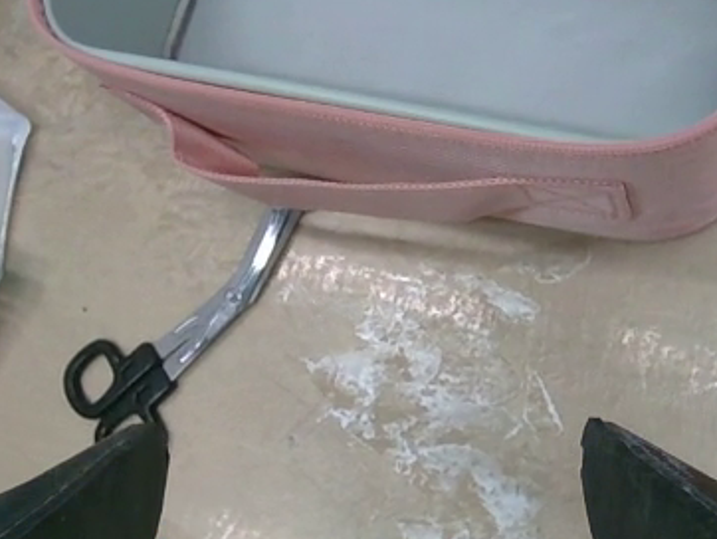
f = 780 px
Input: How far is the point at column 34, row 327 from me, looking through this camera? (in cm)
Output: 36 centimetres.
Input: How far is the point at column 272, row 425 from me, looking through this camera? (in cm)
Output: 31 centimetres.
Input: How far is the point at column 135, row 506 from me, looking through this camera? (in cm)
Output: 13 centimetres.
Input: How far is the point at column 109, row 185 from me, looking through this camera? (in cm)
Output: 36 centimetres.
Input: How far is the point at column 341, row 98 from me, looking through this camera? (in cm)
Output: 23 centimetres.
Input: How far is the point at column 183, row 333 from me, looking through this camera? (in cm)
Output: 33 centimetres.
